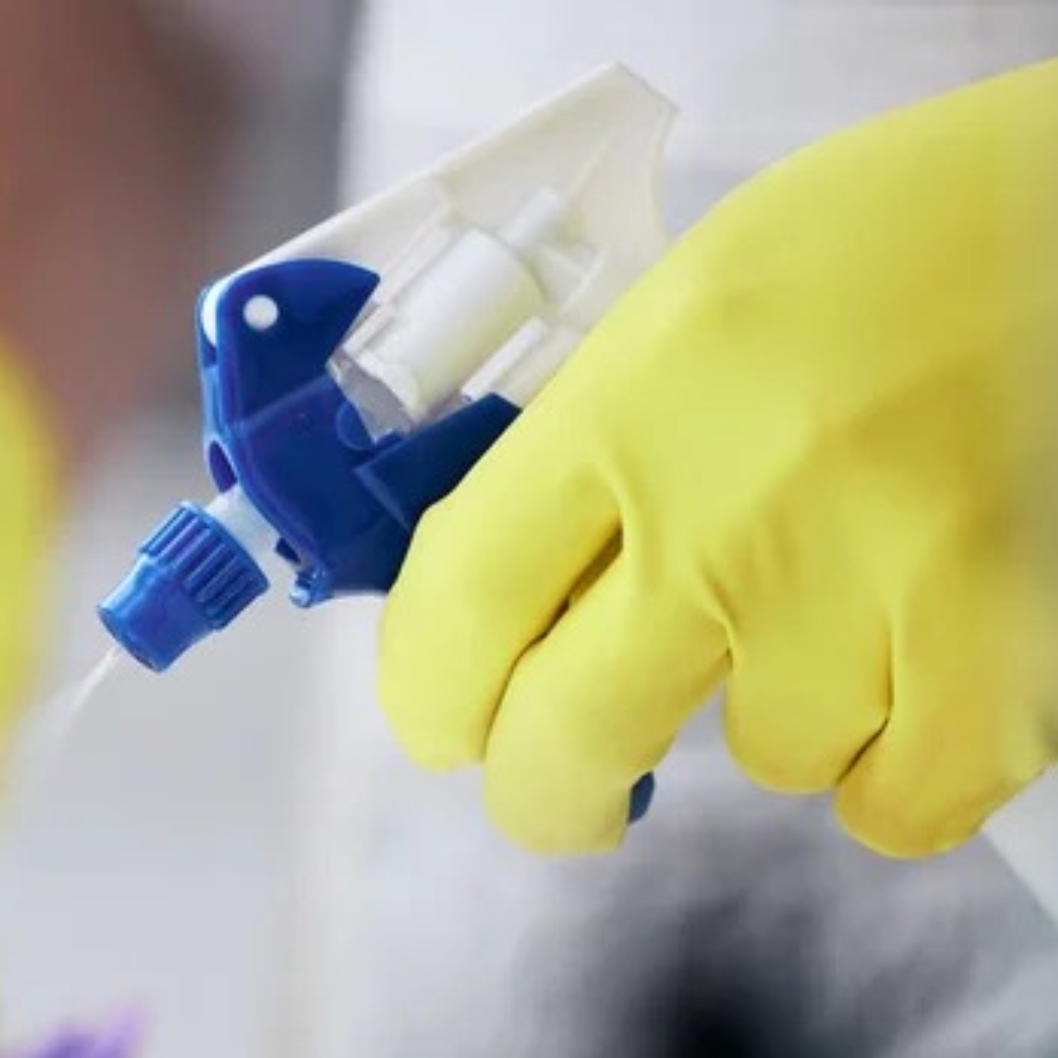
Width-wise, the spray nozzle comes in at 2.0 centimeters.
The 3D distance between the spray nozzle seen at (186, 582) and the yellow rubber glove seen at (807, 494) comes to 10.2 centimeters.
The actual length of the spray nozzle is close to 3.1 centimeters.
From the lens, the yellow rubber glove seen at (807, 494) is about 48.9 centimeters away.
